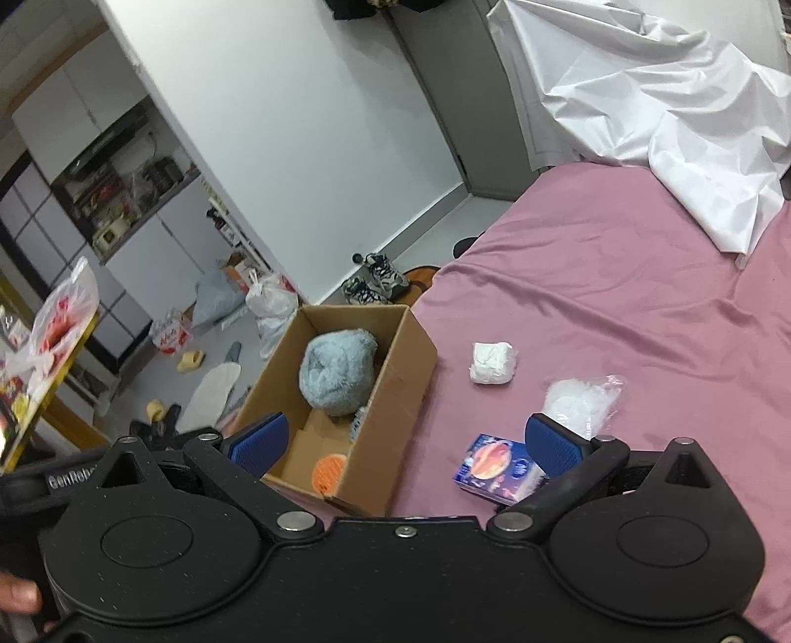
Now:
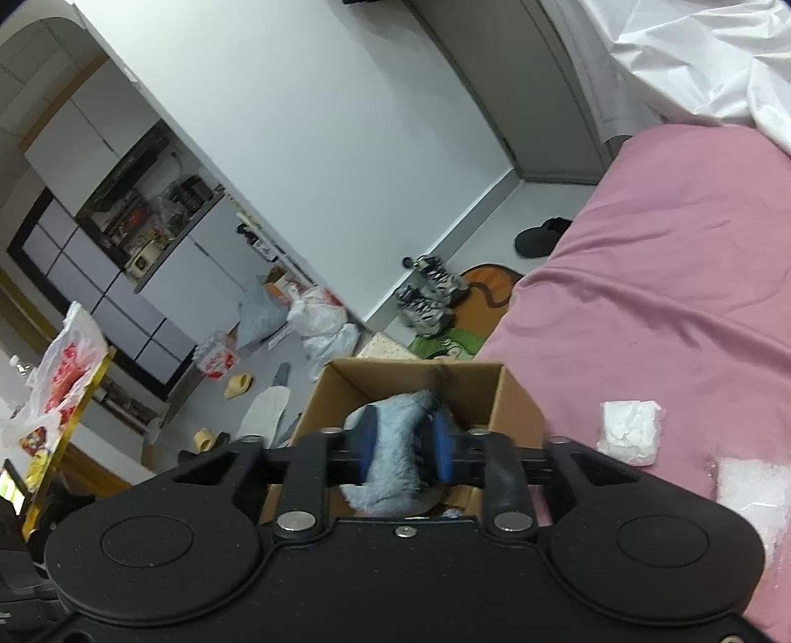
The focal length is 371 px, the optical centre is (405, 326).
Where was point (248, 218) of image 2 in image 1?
[219, 203]
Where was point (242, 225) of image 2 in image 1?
[213, 210]
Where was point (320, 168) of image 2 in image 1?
[290, 167]
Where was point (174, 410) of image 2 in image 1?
[124, 384]
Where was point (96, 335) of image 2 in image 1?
[93, 289]
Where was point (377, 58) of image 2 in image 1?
[355, 72]
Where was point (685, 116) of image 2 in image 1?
[594, 156]
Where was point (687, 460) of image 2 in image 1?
[533, 384]
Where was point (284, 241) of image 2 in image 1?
[249, 228]
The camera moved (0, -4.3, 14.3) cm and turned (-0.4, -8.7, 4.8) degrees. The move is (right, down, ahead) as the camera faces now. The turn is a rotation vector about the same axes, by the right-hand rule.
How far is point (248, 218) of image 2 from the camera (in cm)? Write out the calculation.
Match in image 1: (219, 203)
Lens distortion: too large to triangulate
Estimated depth ≈ 124.1 cm
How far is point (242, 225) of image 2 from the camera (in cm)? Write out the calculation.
Match in image 1: (213, 210)
Lens distortion: too large to triangulate
Estimated depth ≈ 130.4 cm
